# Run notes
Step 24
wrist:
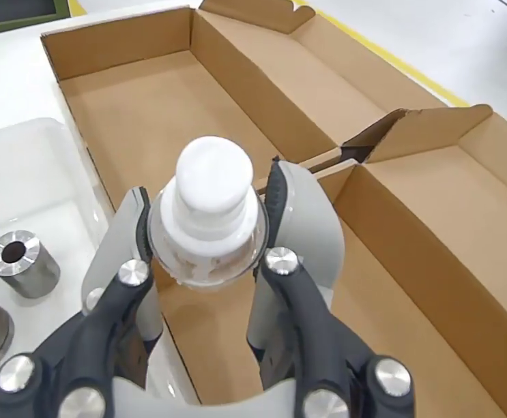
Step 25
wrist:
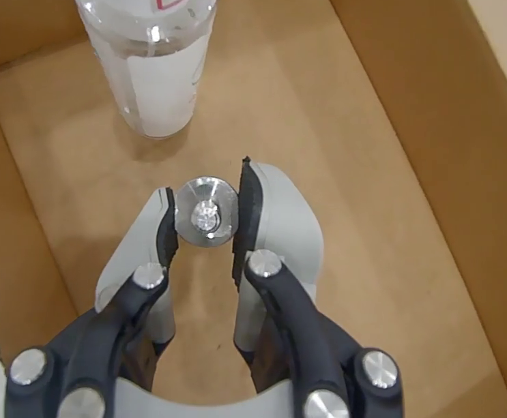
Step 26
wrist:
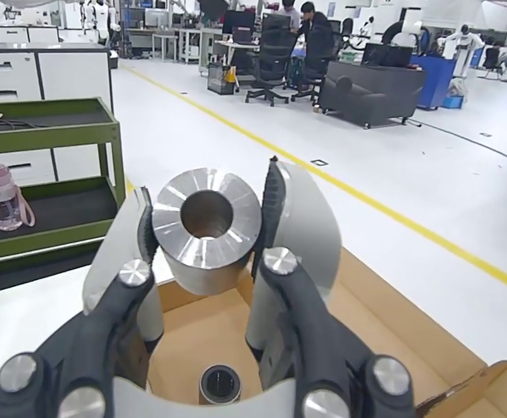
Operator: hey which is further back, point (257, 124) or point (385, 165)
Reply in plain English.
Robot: Point (257, 124) sits farther back.
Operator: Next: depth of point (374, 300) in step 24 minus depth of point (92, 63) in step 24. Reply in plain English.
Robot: Close to -11 centimeters.
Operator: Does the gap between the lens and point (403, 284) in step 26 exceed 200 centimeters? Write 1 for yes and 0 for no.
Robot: 0
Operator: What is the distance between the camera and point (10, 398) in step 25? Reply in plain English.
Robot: Estimated at 6 centimeters.
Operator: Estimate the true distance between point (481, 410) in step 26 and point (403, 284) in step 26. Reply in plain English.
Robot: I get 116 centimeters.
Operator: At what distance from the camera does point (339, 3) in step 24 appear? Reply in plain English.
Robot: Depth: 214 centimeters.
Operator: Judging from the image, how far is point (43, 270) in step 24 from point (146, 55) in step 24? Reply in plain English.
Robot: It comes to 34 centimeters.
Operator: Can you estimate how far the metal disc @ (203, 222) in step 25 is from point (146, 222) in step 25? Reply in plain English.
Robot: Roughly 2 centimeters in a straight line.
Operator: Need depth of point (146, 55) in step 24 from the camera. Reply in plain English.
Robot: It's roughly 45 centimeters from the lens.
